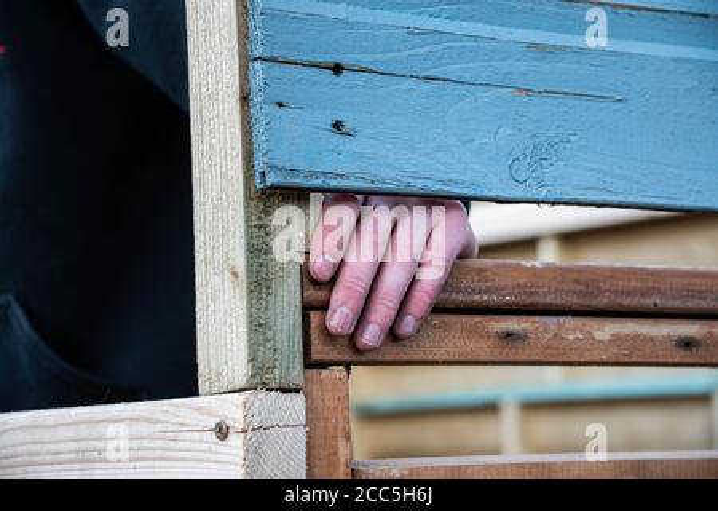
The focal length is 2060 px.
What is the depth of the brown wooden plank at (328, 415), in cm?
99.6
